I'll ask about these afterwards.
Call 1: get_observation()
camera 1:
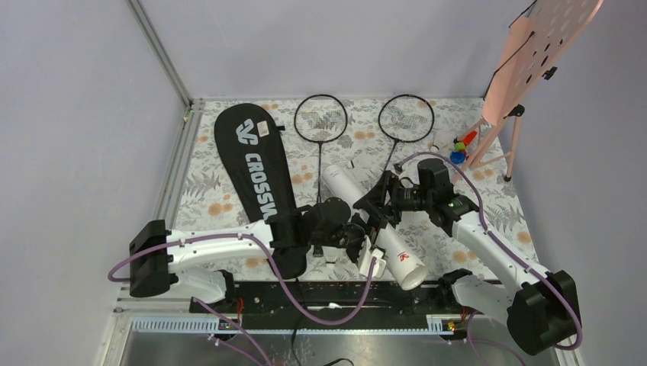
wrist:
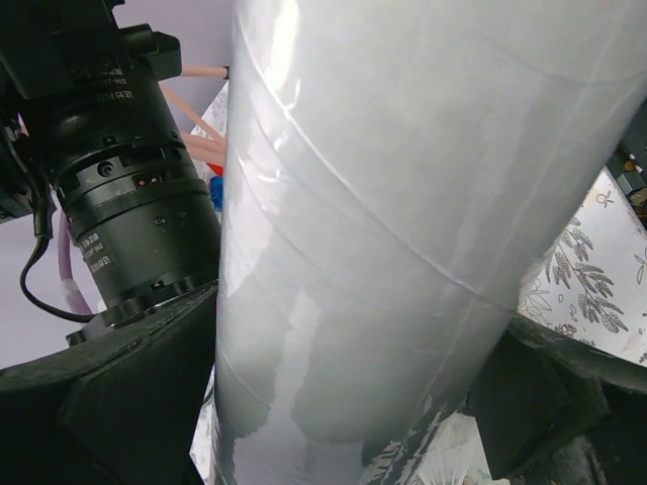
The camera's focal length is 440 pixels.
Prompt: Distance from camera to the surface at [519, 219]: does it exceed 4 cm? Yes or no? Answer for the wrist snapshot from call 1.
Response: Yes

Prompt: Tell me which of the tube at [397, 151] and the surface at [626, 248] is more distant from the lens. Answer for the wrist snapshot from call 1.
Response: The surface at [626, 248]

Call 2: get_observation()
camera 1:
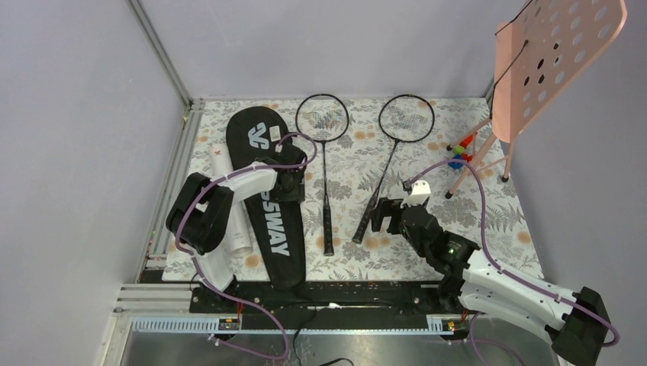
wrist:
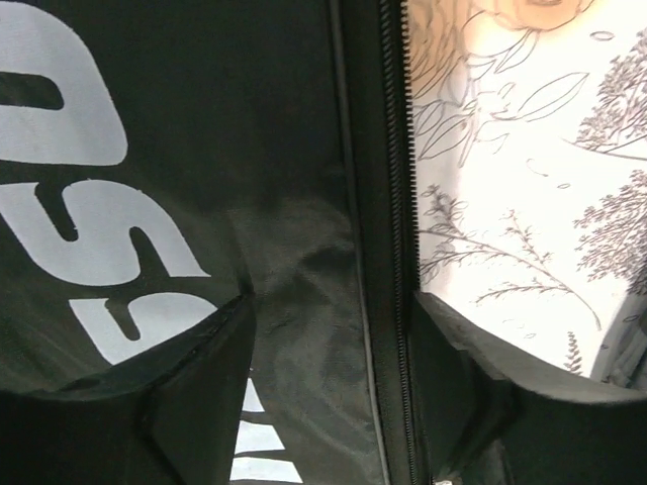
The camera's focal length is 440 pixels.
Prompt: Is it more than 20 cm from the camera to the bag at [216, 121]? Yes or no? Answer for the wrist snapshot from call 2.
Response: No

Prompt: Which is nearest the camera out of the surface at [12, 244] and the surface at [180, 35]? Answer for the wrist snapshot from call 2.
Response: The surface at [180, 35]

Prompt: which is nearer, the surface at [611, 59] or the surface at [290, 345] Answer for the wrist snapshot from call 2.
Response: The surface at [611, 59]

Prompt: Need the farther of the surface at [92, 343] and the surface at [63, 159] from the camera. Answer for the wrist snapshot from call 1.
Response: The surface at [63, 159]

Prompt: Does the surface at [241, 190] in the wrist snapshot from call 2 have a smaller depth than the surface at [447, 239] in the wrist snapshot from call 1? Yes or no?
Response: No

